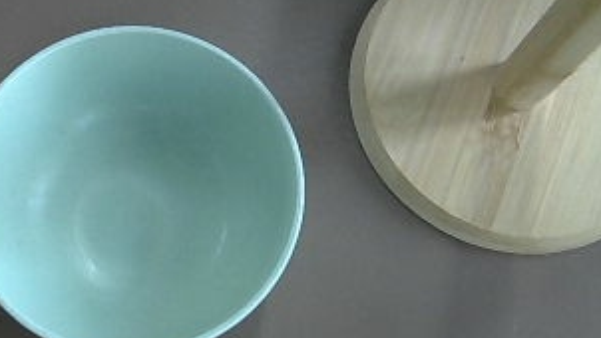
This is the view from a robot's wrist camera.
0.3 m of clearance, enough for the pale green bowl?
yes
I want to know how far the pale green bowl is from the camera. Roughly is fine. Answer in a sentence.
The pale green bowl appears at a camera distance of 0.41 m.
